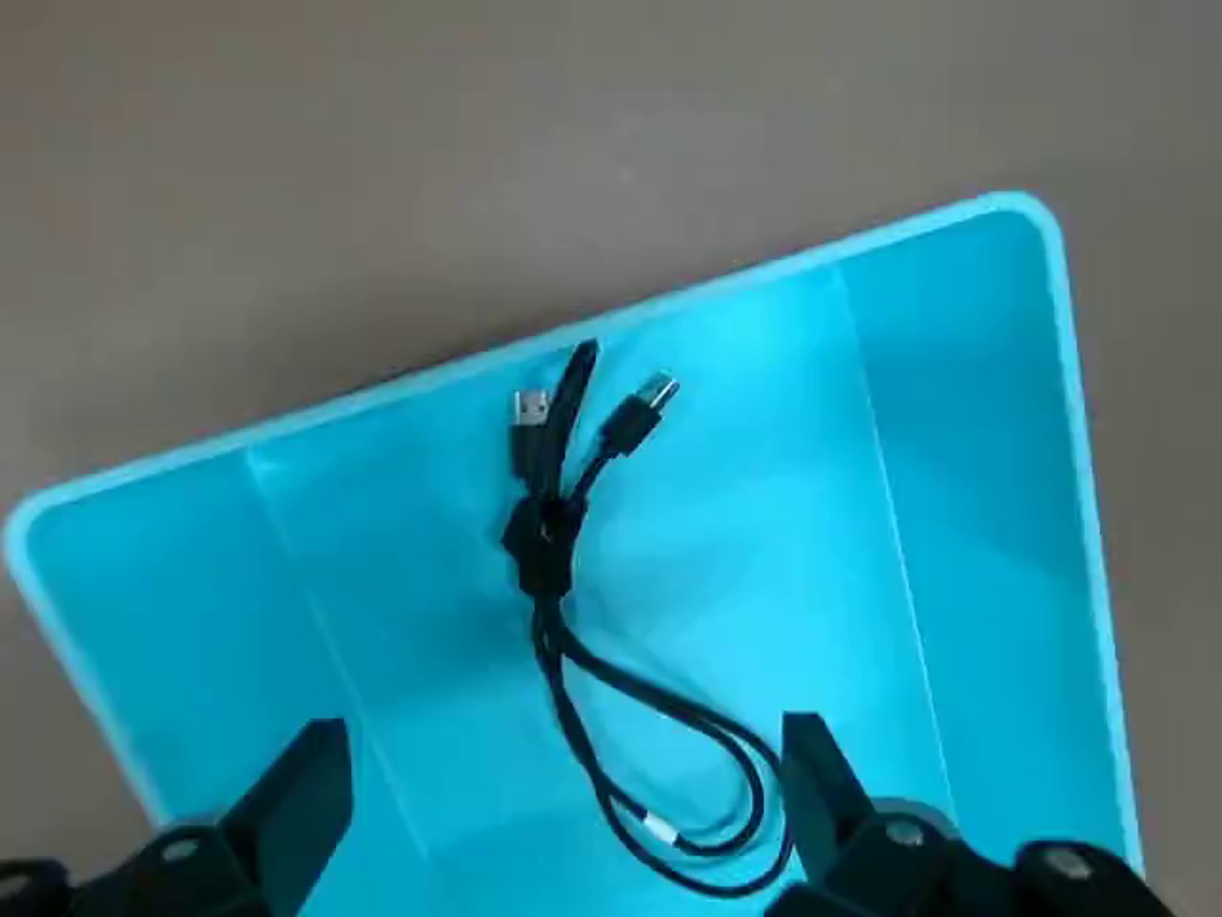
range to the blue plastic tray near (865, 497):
28 centimeters
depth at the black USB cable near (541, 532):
27 centimeters
